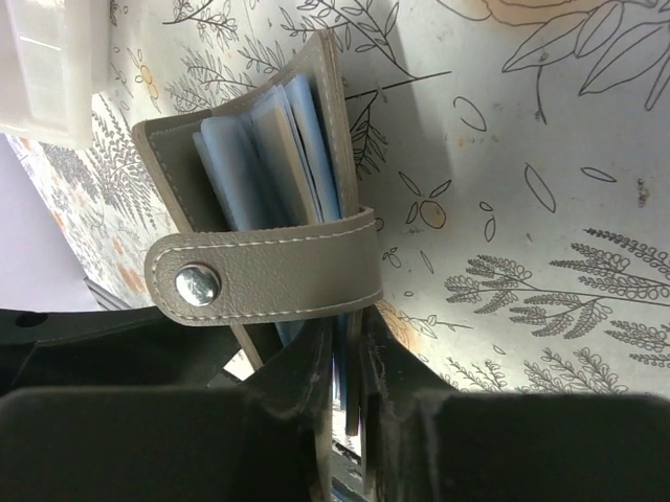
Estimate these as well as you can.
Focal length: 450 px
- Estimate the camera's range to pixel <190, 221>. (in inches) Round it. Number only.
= 5
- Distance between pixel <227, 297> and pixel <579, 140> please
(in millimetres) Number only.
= 83
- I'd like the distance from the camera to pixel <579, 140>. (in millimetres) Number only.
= 94
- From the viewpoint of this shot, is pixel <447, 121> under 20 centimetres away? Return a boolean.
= True
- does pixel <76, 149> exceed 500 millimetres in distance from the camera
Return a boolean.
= False
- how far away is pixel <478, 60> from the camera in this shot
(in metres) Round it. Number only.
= 0.10
